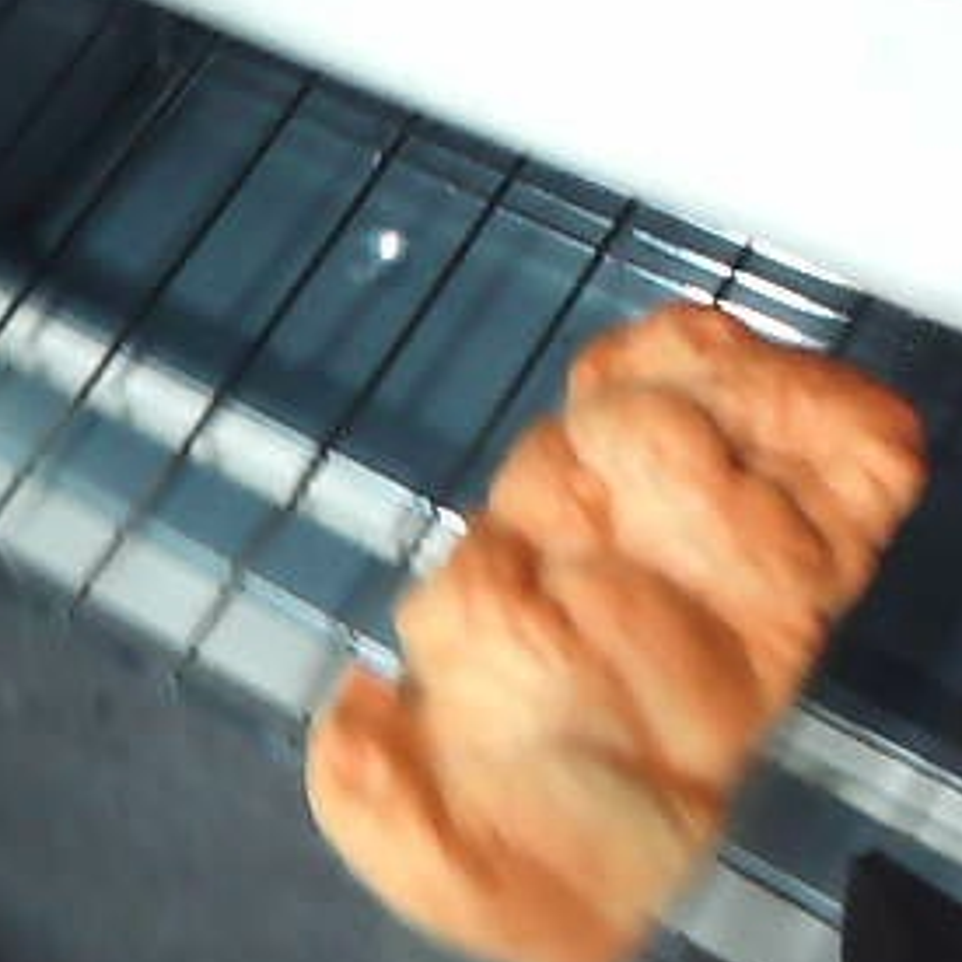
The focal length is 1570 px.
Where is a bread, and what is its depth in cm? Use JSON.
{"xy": [617, 638], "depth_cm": 21.3}
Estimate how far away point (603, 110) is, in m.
0.151
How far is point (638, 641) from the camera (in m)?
0.212
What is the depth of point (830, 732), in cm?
27.8
